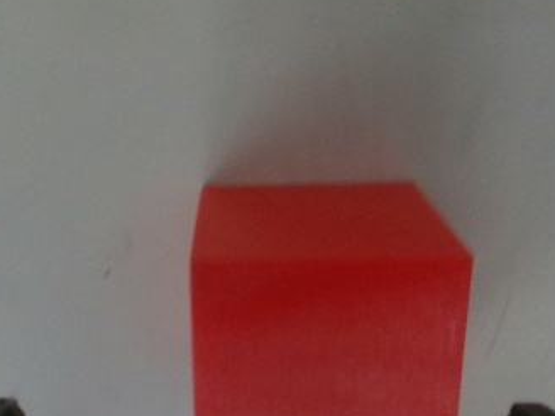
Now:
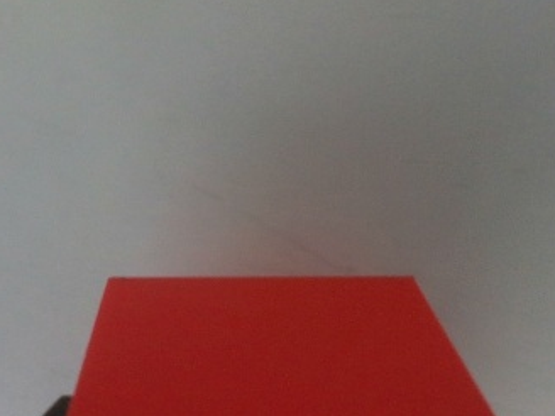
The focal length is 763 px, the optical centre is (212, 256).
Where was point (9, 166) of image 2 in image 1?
out of view
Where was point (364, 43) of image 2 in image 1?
out of view
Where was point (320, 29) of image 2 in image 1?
out of view
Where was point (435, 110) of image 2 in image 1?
out of view
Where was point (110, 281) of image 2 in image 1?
moved
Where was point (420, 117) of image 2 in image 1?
out of view
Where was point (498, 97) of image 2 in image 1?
out of view
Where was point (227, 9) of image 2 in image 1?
out of view
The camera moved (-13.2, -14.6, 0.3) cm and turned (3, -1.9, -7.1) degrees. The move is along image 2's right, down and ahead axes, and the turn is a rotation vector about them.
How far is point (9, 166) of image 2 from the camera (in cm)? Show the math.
Same point in image 1: out of view, so can't triangulate
Depth ≈ 14.3 cm
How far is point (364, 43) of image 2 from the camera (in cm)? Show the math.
Same point in image 1: out of view, so can't triangulate
Depth ≈ 13.2 cm
